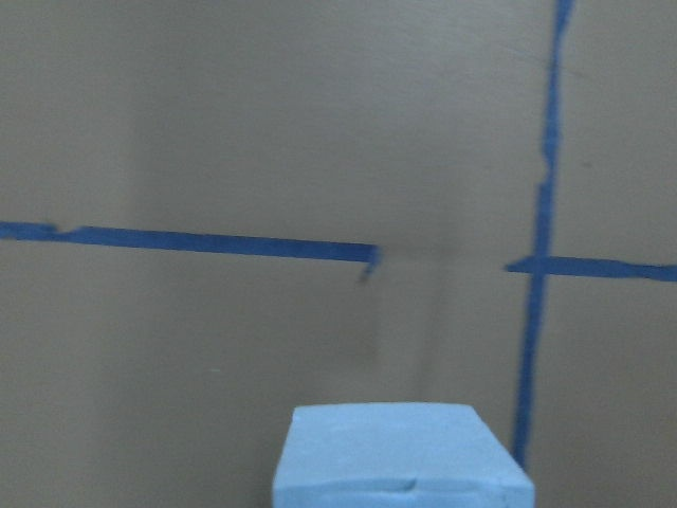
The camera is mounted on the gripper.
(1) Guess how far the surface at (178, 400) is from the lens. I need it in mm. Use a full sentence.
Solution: The surface at (178, 400) is at a depth of 269 mm.
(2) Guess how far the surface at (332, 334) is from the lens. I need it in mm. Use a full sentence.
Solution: The surface at (332, 334) is at a depth of 270 mm.
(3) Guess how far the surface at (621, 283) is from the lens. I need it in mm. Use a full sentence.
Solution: The surface at (621, 283) is at a depth of 272 mm.
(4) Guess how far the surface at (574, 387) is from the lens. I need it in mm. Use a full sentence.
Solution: The surface at (574, 387) is at a depth of 271 mm.
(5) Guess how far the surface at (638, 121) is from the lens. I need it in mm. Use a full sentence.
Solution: The surface at (638, 121) is at a depth of 272 mm.
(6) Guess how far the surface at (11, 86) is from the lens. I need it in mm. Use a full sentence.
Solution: The surface at (11, 86) is at a depth of 270 mm.
